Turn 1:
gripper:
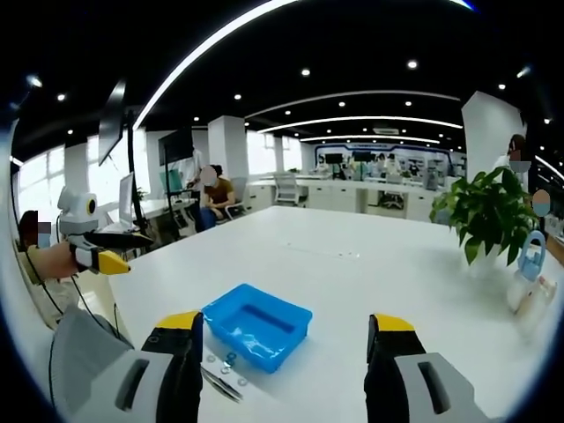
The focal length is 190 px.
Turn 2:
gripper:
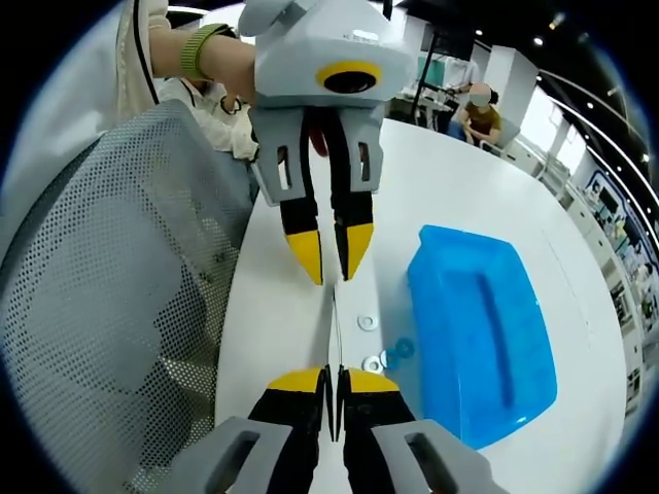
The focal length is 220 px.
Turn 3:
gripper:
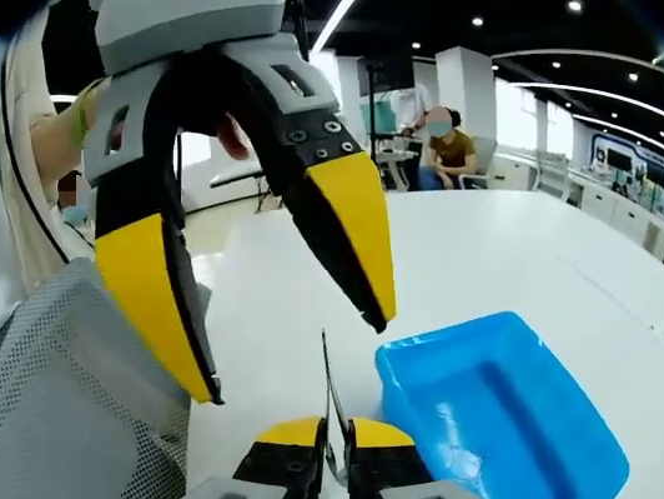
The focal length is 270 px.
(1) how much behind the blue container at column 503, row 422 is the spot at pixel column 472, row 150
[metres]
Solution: 1.547 m
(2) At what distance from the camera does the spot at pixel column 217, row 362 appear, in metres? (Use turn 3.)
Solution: 0.217 m
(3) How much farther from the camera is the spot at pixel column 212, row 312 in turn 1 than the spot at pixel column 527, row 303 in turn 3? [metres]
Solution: 0.053 m
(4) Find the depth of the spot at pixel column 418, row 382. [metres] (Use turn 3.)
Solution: 0.171 m
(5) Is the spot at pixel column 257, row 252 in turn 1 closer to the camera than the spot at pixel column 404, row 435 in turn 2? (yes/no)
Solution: No
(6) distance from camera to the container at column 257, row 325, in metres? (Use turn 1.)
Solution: 0.316 m
